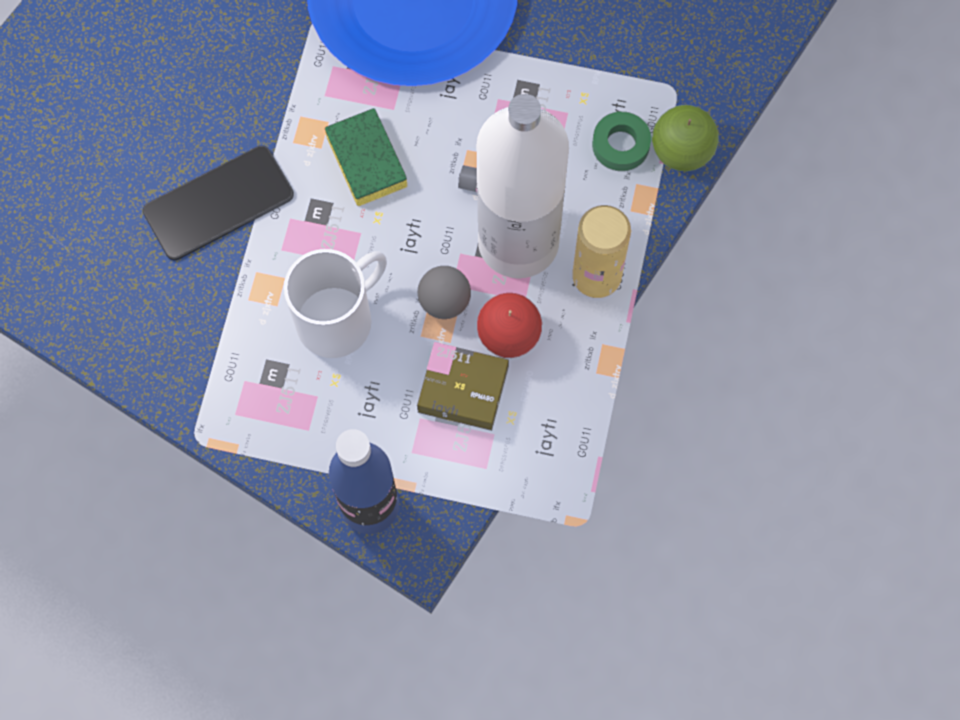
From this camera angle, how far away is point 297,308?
1.762m

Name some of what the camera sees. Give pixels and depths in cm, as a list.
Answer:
- sponge (366, 157): 181.2 cm
- can (601, 251): 166.2 cm

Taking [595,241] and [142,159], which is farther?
[142,159]

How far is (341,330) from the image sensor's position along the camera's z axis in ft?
5.556

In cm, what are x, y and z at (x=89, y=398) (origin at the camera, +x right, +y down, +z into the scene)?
(-59.2, 5.8, 253.5)

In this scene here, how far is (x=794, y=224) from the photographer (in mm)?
2619

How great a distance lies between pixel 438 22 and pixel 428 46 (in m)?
0.032

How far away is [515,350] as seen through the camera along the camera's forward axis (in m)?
1.723

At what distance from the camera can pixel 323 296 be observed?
1.785 metres

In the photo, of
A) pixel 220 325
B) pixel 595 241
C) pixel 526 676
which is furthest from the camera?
pixel 526 676

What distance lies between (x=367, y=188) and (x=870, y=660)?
1101 millimetres

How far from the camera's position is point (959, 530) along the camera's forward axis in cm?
246.4

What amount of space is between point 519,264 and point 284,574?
0.871 meters

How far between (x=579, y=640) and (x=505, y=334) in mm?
833

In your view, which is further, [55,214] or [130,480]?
[130,480]

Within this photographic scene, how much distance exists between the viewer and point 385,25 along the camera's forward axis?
1887 mm

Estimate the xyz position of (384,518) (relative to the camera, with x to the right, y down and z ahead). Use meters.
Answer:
(-0.095, 0.158, 1.667)

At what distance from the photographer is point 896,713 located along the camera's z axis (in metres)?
2.381
